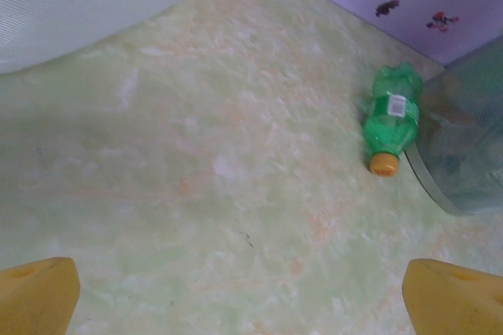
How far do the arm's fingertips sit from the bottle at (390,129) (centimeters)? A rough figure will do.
34 cm from the fingertips.
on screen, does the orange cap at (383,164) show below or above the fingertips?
The orange cap at (383,164) appears above the fingertips in the image.
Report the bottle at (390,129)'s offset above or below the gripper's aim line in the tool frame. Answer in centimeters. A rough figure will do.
It's 9 cm down.
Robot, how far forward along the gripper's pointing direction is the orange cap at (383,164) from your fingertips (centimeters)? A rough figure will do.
The orange cap at (383,164) is 25 cm ahead.
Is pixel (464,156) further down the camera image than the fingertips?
No.
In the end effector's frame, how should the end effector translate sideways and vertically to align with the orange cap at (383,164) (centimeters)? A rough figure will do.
Shift 16 cm right and 12 cm down.
